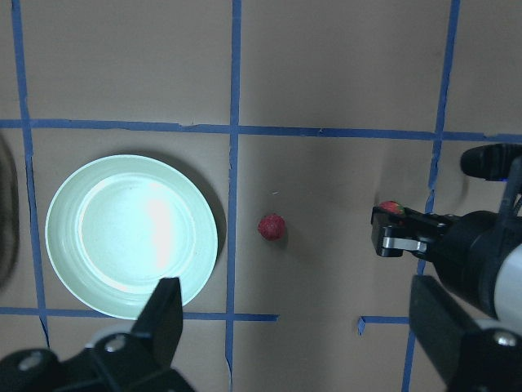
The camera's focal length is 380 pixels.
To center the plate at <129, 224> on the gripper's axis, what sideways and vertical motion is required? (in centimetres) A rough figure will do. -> Left by 18 centimetres / down by 6 centimetres.
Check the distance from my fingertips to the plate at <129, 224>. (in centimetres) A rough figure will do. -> 34 centimetres.
